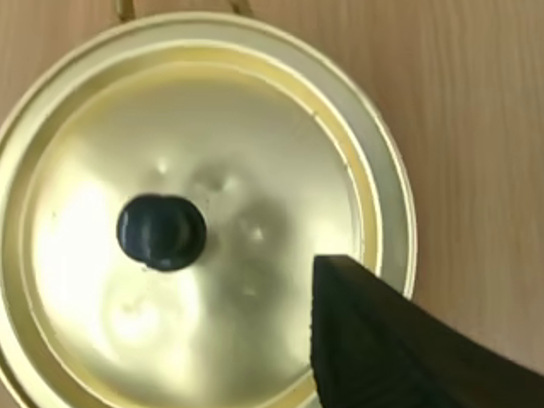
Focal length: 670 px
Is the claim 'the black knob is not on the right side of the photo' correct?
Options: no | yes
yes
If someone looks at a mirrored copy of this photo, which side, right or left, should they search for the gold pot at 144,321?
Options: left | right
right
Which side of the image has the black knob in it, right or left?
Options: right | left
left
